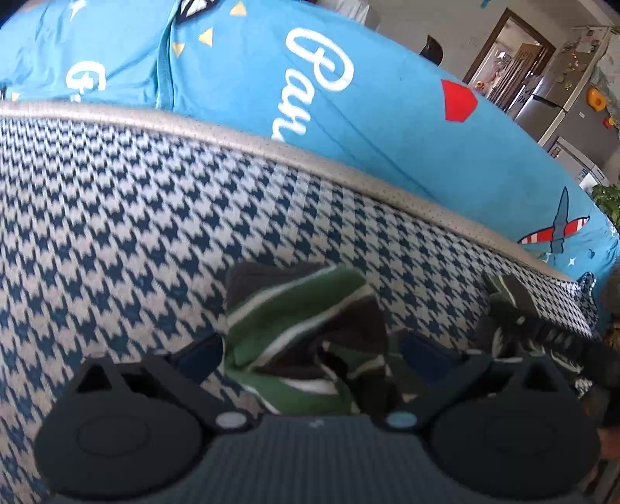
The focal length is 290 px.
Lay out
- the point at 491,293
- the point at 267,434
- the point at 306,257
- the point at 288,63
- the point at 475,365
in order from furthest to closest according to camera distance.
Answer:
the point at 491,293
the point at 288,63
the point at 306,257
the point at 475,365
the point at 267,434

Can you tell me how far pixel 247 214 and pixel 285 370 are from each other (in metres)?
0.148

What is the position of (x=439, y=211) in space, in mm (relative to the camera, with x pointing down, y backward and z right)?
(-71, -342, 159)

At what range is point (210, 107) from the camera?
27.0cm

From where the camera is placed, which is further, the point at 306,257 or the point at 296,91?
the point at 296,91

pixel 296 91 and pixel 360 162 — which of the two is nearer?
pixel 296 91

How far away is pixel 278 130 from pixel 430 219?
0.684 feet

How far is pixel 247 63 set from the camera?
0.247 metres

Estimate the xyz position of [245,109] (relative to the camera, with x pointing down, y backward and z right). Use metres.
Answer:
(-0.173, -0.278, -0.078)

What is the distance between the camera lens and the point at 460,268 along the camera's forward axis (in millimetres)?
297

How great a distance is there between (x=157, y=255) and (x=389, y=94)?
11.24 inches

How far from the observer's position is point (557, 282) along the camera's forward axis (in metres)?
0.418

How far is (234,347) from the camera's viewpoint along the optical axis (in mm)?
128

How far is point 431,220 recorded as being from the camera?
1.091 feet

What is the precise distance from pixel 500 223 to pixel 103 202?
0.492 m

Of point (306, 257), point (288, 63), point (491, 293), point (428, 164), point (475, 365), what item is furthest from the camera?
point (428, 164)

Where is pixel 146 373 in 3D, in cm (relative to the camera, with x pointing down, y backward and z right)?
(3.3, -7.4, -5.3)

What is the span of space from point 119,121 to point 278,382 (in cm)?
32.2

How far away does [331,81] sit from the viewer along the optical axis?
0.267 metres

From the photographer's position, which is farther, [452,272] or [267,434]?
[452,272]

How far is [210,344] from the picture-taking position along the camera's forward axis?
118mm

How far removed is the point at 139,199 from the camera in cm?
19.7

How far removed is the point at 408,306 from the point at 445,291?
5.8 cm
